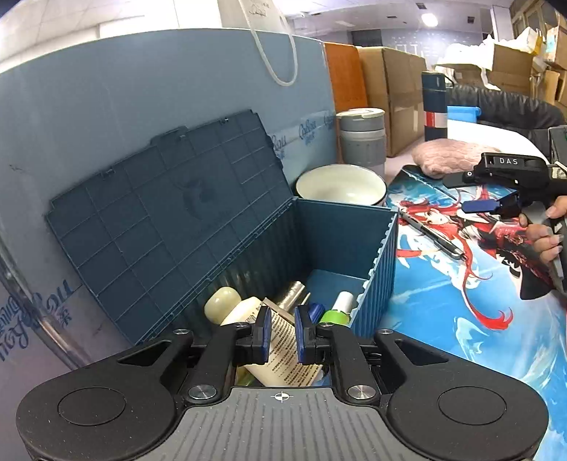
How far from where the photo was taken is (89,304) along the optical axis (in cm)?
13.3

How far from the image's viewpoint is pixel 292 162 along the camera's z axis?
12.65 inches

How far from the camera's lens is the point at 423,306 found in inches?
9.59

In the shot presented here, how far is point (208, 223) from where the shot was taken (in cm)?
19.4

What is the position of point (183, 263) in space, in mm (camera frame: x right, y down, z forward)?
(-68, 21, 174)

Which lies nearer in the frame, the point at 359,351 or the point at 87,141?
the point at 359,351

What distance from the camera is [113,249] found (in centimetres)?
13.6

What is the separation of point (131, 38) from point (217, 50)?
3.35 inches

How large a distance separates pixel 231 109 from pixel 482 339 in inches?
12.36

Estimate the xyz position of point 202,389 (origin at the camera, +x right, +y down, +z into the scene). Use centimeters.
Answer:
(-2.1, 4.1, 5.9)

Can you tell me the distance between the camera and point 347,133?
1.388ft

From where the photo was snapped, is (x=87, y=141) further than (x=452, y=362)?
Yes

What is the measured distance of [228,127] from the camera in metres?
0.22

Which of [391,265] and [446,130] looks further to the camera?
[446,130]

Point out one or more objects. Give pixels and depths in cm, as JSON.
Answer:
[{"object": "open blue plastic box", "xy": [340, 228], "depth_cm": 26.9}]

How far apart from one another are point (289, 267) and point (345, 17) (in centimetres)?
639.3

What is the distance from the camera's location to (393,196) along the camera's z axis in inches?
17.77

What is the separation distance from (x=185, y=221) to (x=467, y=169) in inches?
21.20
